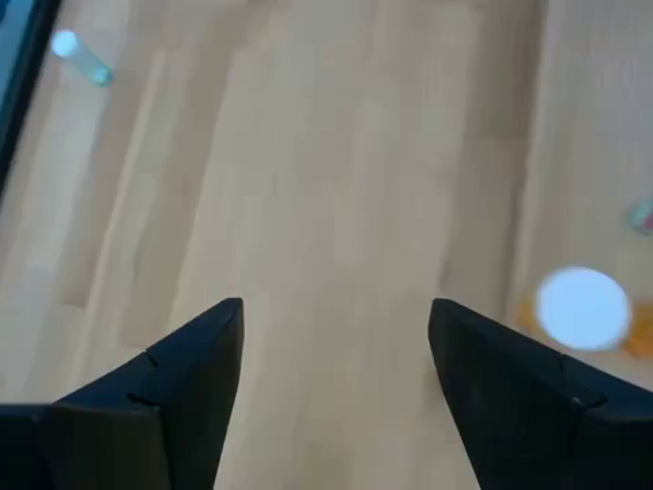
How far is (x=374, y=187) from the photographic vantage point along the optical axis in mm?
400

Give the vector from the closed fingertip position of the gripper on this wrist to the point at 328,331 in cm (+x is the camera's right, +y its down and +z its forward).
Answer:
(-0.1, 5.5, 27.2)

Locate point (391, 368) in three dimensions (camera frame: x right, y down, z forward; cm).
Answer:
(5.3, 10.2, 36.7)

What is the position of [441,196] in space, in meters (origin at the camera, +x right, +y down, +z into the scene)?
(0.098, -0.042, 0.389)

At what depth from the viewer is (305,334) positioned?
38.4 centimetres

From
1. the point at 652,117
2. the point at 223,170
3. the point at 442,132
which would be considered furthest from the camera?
the point at 223,170

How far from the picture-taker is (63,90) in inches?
18.96

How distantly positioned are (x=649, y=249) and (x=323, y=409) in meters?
0.266

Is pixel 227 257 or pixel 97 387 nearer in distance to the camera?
pixel 97 387

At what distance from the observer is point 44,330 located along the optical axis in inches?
16.79

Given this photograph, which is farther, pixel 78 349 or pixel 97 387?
pixel 78 349

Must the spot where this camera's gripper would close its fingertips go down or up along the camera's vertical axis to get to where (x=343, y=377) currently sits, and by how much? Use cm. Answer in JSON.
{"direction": "down", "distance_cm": 9.2}

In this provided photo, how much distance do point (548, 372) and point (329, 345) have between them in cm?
31.6

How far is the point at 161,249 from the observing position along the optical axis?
42.3 centimetres

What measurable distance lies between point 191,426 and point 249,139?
38.8 cm

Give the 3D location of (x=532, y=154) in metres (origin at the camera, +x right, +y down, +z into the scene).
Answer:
(0.153, -0.067, 0.339)

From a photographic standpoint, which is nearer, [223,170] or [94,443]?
[94,443]

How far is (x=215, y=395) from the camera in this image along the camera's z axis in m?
0.083

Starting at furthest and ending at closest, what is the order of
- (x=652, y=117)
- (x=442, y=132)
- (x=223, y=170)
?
(x=223, y=170), (x=442, y=132), (x=652, y=117)

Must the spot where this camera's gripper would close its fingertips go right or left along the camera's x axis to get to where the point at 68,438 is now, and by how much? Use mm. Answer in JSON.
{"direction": "left", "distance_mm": 26}

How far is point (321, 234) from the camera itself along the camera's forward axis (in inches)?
15.74

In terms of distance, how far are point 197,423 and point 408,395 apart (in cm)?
31.4

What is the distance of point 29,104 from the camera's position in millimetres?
486

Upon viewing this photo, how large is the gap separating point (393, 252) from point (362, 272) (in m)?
0.032

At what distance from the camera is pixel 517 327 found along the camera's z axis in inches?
12.44

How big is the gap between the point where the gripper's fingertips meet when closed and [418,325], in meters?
0.275

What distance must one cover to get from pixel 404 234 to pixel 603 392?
324 mm
